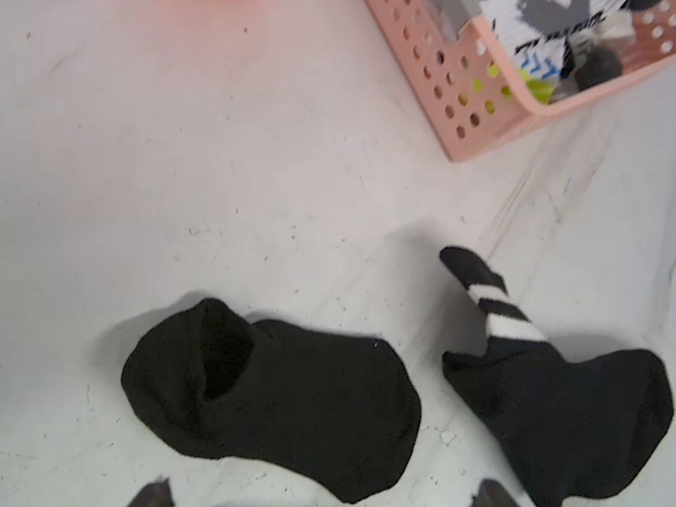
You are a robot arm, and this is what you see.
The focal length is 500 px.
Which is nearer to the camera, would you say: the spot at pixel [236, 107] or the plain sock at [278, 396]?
the plain sock at [278, 396]

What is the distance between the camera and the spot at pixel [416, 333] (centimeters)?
30.9 centimeters

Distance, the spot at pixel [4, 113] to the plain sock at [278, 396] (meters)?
0.189 meters

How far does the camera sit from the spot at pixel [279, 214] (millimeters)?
289 millimeters

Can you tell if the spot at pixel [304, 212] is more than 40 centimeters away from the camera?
nope

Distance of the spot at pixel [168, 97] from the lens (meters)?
0.277 meters

